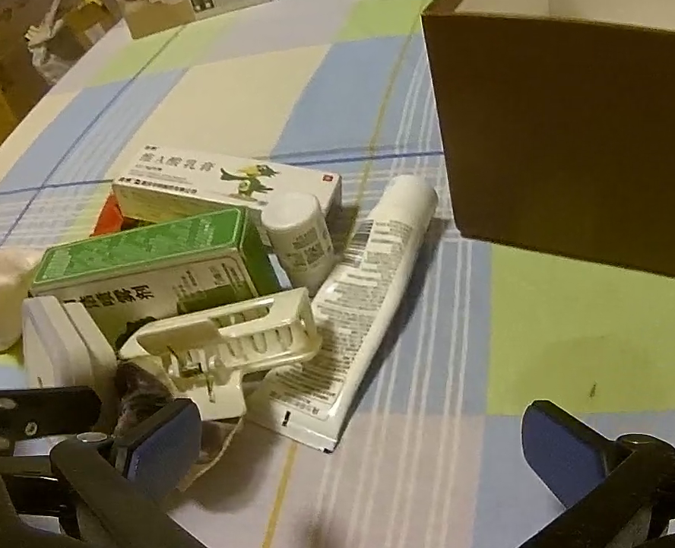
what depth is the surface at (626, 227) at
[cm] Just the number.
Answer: 22.6
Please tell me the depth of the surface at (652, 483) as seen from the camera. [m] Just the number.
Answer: 0.073
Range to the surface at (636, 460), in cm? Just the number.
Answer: 8.0
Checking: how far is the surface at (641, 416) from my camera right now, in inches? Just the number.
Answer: 7.6
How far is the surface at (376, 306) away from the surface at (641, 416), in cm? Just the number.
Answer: 12.2
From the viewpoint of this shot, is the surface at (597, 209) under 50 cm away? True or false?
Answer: true
